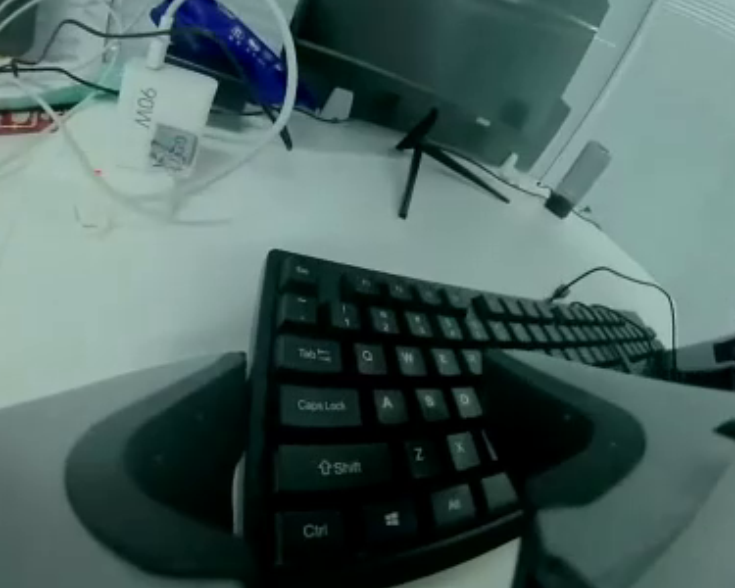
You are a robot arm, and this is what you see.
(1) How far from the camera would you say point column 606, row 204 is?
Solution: Around 79.6 cm.
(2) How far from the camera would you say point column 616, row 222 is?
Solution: Around 78.5 cm.
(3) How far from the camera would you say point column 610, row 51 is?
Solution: Around 55.1 cm.
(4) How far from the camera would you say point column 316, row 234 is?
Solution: Around 22.1 cm.
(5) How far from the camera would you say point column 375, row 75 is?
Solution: Around 19.2 cm.
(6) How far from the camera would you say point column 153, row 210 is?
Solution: Around 16.1 cm.
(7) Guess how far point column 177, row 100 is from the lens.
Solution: Around 11.3 cm.
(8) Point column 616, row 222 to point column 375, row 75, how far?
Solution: Estimated: 100.9 cm.
